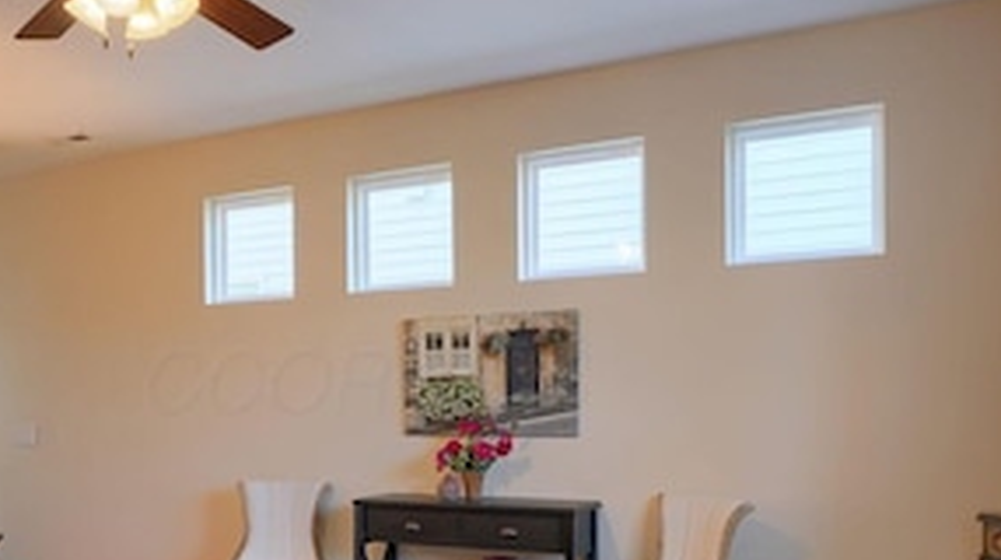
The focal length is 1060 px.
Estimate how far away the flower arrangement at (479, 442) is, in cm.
475.4
